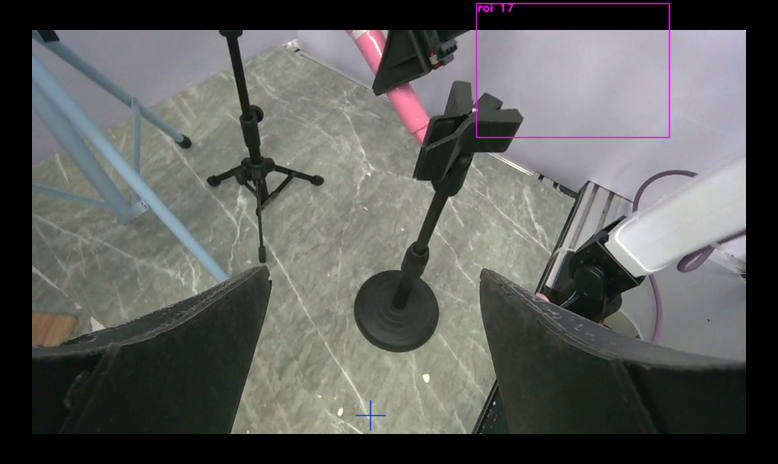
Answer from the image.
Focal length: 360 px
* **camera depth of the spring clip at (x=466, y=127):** 20.6 cm
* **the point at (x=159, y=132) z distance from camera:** 60.1 cm
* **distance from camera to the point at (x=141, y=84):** 60.7 cm
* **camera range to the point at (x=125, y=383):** 6.8 cm
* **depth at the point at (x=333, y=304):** 47.0 cm
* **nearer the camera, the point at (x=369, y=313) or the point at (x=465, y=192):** The point at (x=369, y=313)
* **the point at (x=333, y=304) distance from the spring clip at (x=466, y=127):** 32.6 cm
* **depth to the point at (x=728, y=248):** 61.6 cm
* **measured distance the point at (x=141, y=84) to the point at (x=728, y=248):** 103.7 cm
